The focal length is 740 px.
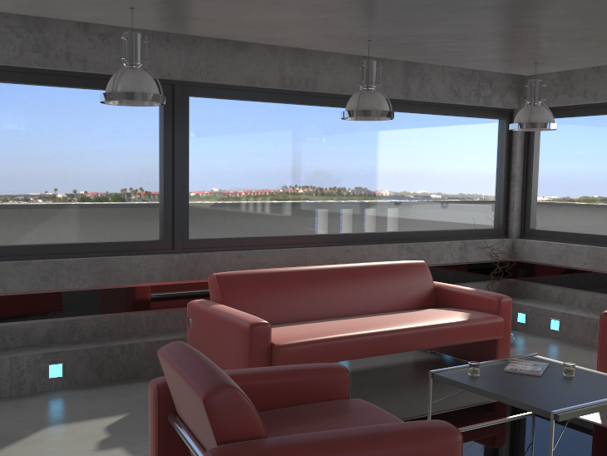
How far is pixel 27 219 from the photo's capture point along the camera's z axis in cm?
580

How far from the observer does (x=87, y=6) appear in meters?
4.36

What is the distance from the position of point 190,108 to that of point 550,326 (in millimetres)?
4356

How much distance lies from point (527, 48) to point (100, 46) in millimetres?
3328

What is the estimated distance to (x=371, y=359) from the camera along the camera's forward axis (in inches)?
266

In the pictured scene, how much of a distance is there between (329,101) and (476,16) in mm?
2795

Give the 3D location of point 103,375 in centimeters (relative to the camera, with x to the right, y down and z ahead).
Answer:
(-158, 117, 574)

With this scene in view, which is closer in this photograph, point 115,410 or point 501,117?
point 115,410

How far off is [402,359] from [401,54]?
270cm

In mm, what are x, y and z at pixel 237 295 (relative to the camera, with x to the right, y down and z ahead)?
(-520, 533, 5768)

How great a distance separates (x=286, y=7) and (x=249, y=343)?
7.14ft

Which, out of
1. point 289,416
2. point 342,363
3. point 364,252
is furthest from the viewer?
point 364,252

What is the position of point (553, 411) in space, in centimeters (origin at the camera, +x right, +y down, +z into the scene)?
(132, 97, 394)

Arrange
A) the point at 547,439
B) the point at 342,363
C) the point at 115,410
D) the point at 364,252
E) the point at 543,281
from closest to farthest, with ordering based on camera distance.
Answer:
the point at 547,439 → the point at 115,410 → the point at 342,363 → the point at 364,252 → the point at 543,281

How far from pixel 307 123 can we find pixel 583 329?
11.3ft

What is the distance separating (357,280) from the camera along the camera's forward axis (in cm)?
644

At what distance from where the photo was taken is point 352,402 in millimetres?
3738

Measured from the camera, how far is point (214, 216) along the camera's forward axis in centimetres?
671

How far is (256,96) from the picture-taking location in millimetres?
6811

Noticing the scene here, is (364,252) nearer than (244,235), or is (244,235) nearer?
(244,235)

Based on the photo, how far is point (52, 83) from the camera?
579cm

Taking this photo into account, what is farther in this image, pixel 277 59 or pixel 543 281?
pixel 543 281

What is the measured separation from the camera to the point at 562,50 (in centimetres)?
577
